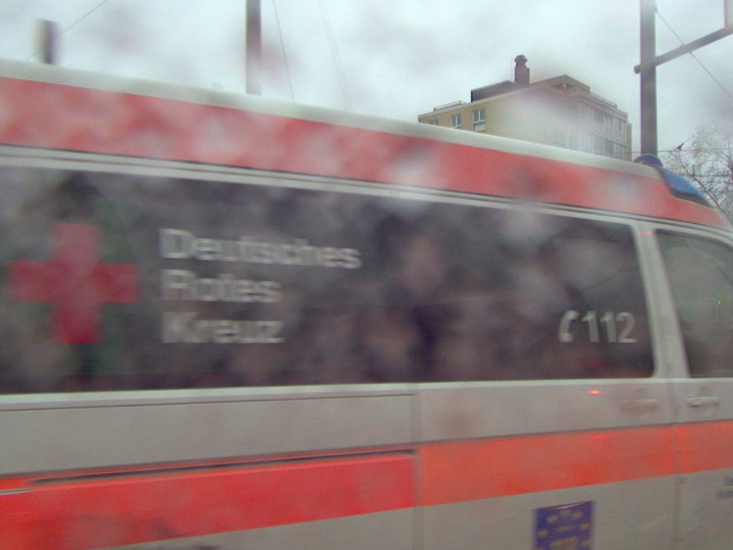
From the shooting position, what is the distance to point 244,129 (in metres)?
2.07

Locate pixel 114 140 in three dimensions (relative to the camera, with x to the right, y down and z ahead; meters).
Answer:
(-0.63, -0.32, 1.74)

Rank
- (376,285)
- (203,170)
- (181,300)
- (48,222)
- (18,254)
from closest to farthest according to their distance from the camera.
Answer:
(18,254) < (48,222) < (181,300) < (203,170) < (376,285)

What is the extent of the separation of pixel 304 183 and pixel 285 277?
1.00 feet

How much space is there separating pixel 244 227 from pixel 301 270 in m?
0.22

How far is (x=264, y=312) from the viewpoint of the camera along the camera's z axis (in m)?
1.80

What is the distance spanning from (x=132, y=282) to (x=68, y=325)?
185 millimetres

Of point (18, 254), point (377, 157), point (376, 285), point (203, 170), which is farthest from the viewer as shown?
point (377, 157)

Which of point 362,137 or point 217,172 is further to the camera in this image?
point 362,137

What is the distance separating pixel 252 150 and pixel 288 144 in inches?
5.0

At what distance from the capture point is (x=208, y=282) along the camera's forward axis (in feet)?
5.53

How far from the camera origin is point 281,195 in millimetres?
2047

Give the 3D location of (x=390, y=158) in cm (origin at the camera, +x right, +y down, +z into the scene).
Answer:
(8, -36, 231)

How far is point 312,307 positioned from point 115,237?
0.63 m

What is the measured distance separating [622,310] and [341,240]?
1.32 metres

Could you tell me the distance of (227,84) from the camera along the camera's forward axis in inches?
80.2

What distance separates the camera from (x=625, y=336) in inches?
105

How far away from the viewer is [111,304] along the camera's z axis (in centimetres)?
163

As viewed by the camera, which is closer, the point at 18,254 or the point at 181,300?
the point at 18,254

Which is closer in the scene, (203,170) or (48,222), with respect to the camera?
(48,222)

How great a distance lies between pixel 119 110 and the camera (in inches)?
73.5

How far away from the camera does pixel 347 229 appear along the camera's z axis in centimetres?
215

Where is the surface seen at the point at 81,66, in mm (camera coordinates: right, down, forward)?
(-753, -529, 1856)
